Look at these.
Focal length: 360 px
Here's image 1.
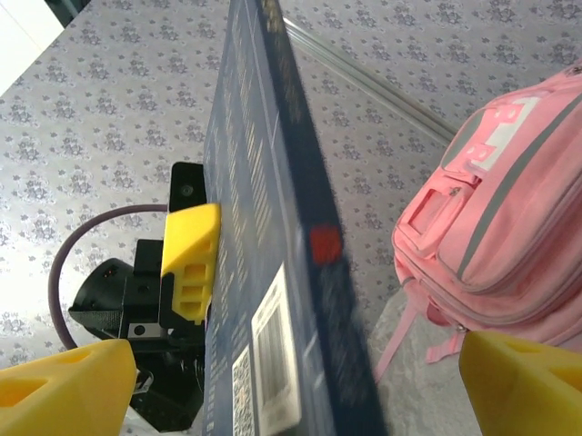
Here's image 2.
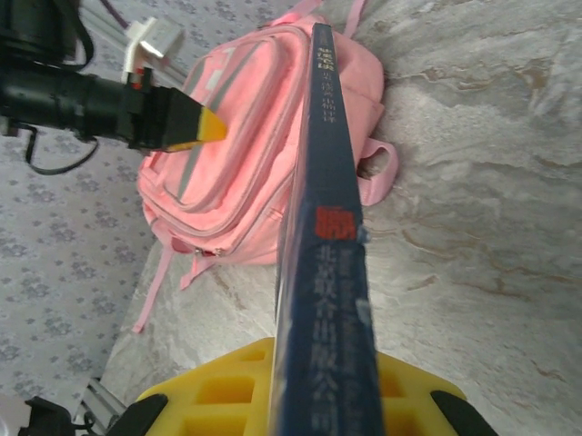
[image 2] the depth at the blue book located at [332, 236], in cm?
6.2 cm
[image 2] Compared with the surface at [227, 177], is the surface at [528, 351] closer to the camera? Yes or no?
Yes
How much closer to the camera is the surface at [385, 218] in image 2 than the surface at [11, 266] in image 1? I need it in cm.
39.3 cm
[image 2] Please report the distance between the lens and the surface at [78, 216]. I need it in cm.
73.9 cm
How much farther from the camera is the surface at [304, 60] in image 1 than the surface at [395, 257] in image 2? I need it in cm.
59.7 cm
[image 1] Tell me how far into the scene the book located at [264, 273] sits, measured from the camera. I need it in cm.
8.6 cm
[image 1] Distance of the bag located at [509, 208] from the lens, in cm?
32.8 cm
